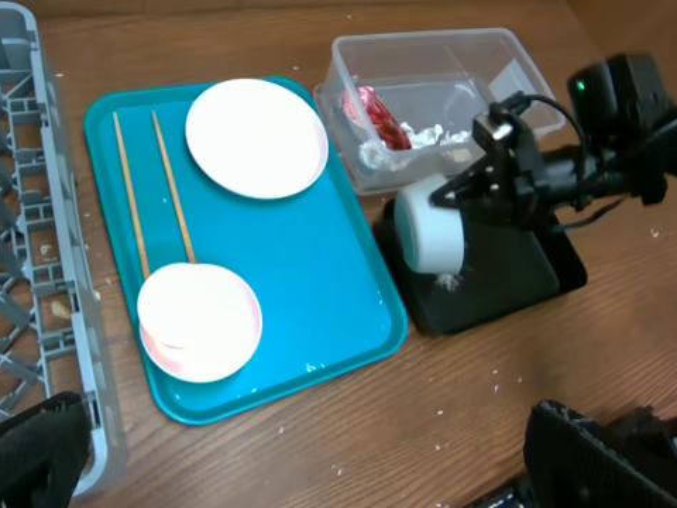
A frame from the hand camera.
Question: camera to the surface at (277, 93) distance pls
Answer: About 63 cm.

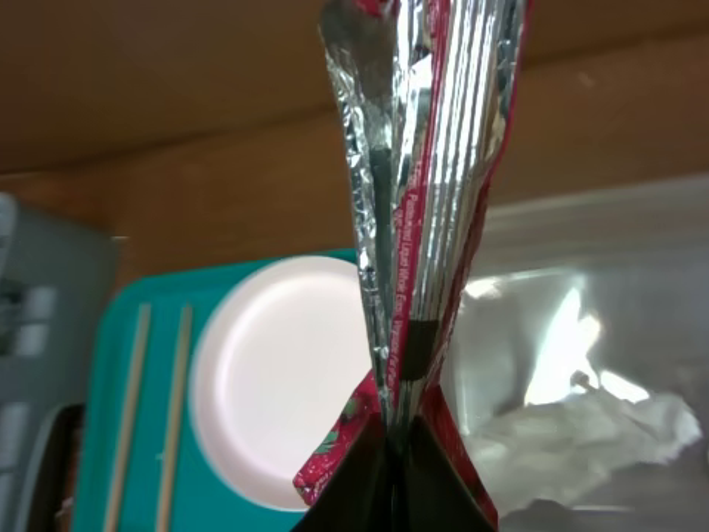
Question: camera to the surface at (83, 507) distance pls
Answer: About 42 cm.

